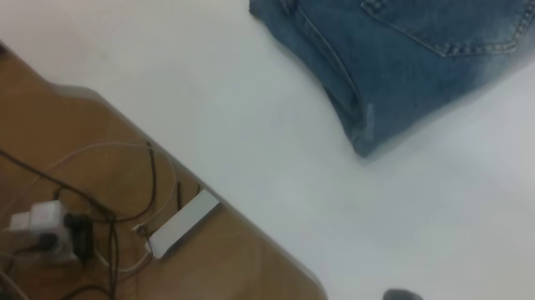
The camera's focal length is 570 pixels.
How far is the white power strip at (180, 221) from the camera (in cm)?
154.1
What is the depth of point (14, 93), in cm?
193.9
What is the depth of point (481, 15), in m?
0.50
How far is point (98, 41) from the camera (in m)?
0.63
